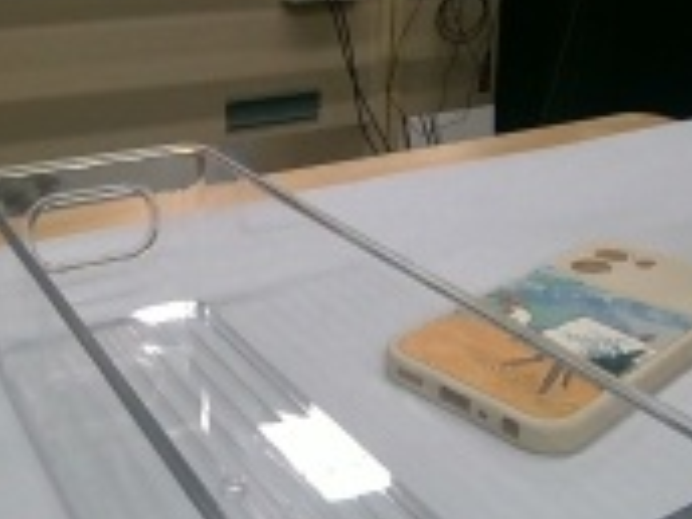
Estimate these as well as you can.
Q: Depth of the wooden desk at pixel 86,26 from the viewer? (Unit: cm) Round it. Tell me briefly.
A: Roughly 145 cm from the viewpoint.
Q: quick q: the spot at 235,122 under 300 cm from the cam? Answer yes or no.
A: Yes
Q: is the spot at 609,444 further away than 30 cm from cam
Answer yes or no.
A: No
Q: Is distance camera to the spot at 70,508 smaller than 50 cm? Answer yes or no.
A: Yes
Q: How far back from the lens is the spot at 516,311? (Unit: cm) Round it. Tell me briefly.
A: 37 cm from the camera.
Q: How far are the spot at 516,311 and the wooden desk at pixel 86,26 from each other? (Unit: cm) Round it. Tell me briefly.
A: Straight line: 128 cm.
